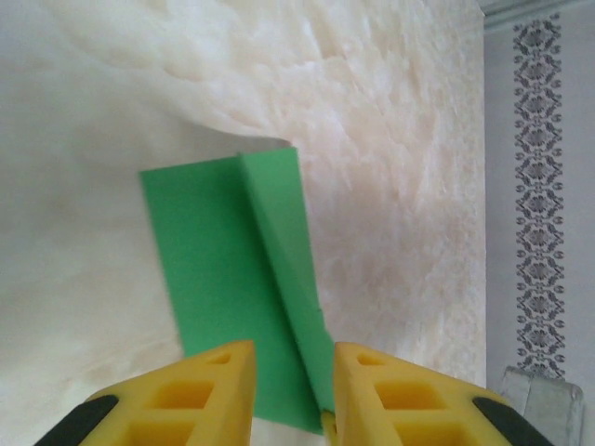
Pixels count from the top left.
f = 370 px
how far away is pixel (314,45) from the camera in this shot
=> 9 inches
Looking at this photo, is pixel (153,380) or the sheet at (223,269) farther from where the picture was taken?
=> The sheet at (223,269)
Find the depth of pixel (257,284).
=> 7 inches
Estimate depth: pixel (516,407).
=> 5 inches
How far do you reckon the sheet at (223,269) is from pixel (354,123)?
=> 6 inches
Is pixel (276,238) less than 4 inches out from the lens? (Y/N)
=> N
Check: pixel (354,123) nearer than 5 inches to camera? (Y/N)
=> N
